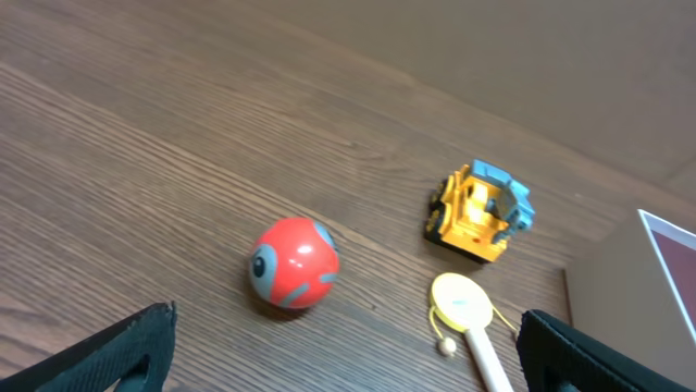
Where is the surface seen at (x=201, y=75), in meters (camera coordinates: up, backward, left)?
(0.140, -0.409, 0.173)

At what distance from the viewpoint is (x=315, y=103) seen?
438mm

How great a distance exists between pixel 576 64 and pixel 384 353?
49.0cm

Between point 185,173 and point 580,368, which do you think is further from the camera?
point 185,173

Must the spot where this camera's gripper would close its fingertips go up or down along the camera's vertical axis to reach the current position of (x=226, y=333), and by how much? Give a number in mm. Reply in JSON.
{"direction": "down", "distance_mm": 53}

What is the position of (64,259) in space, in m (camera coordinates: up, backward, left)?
(-0.040, -0.223, 0.183)

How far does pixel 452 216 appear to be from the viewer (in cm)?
30.1

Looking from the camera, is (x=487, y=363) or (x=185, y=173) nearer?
(x=487, y=363)

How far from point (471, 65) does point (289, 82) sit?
0.283 metres

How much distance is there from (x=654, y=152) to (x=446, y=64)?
0.345 m

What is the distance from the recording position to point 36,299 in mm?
204

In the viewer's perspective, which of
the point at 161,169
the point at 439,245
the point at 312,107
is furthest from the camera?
the point at 312,107

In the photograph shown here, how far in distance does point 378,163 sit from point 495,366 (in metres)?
0.224

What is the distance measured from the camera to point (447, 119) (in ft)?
1.679

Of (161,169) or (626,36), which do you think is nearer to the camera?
(161,169)

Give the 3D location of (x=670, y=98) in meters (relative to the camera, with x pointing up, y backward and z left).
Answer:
(0.136, -0.486, -0.445)

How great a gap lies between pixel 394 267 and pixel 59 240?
0.241 m

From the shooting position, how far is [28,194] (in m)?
0.246

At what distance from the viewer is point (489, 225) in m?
0.282

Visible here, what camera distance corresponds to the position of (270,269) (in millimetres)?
209

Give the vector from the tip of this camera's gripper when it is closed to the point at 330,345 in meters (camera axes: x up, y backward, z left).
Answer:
(-0.066, -0.140, 0.013)

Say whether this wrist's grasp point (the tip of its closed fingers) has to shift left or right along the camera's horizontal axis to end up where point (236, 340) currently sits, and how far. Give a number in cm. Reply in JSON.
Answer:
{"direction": "left", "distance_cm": 7.1}

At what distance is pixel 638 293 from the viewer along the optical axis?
25.6 cm

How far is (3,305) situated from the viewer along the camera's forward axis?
0.197 meters

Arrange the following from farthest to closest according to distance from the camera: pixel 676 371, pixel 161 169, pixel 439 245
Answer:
pixel 439 245, pixel 161 169, pixel 676 371

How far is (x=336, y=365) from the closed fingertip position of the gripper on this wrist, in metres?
0.153

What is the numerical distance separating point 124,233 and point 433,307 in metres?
0.233
